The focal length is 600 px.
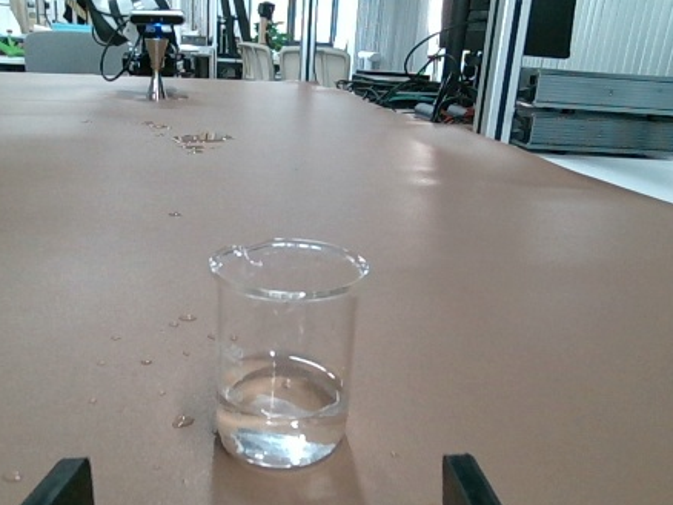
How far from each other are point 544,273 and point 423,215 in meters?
0.13

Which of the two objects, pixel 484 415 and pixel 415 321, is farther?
pixel 415 321

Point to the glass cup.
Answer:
(285, 352)

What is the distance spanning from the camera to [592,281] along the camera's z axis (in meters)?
0.37

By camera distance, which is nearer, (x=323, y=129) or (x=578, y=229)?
(x=578, y=229)

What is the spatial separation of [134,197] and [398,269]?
23.5 cm

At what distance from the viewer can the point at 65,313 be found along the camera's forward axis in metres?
0.27

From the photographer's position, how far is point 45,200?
1.464 ft

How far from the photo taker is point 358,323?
11.50 inches

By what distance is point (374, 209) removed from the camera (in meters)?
0.49

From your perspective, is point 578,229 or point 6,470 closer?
point 6,470

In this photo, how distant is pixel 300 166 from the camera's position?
635 mm

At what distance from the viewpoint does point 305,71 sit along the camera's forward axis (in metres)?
1.88

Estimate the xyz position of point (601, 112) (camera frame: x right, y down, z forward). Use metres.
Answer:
(0.402, -0.213, 0.915)

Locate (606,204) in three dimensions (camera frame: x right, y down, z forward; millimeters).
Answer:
(253, -45, 568)

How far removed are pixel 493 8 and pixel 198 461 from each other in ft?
2.52

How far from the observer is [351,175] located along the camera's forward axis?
60.9cm

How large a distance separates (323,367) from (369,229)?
25.7 centimetres
